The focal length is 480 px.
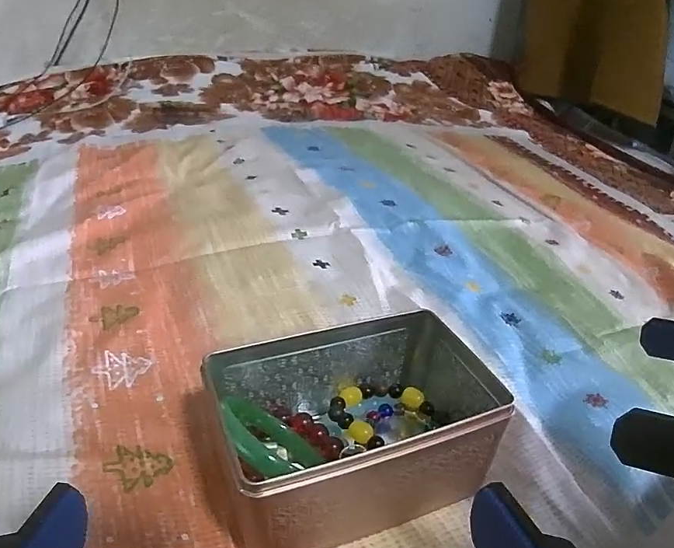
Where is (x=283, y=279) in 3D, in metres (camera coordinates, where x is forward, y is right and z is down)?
(0.428, -0.048, 0.005)

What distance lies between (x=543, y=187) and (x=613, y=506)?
2.129 ft

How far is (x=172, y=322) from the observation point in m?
0.361

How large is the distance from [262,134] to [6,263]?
0.500 meters

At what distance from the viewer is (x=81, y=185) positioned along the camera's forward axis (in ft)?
1.879

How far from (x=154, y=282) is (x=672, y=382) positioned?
49.7cm

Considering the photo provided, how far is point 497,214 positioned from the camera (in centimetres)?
63.7

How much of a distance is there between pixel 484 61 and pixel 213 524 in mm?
1391

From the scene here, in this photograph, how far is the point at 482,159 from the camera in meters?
0.857

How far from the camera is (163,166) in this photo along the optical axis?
2.107 feet

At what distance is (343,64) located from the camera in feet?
3.820

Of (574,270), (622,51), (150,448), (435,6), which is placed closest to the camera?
(150,448)

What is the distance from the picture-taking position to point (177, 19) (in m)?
1.004

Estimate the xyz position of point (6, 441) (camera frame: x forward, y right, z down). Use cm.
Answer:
(23.0, -20.4, 9.7)

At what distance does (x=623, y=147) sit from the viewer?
1089 mm

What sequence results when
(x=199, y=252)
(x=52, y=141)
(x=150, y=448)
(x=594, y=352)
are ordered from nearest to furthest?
(x=150, y=448)
(x=594, y=352)
(x=199, y=252)
(x=52, y=141)

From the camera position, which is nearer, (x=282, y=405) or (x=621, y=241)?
(x=282, y=405)

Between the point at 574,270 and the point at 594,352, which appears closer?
the point at 594,352

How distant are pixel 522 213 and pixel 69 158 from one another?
2.254 feet

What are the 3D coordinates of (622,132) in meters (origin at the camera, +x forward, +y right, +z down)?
(1.159, 0.823, -0.437)

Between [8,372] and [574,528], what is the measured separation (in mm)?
397

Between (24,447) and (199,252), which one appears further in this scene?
(199,252)

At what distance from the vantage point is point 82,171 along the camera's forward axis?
1.995 feet
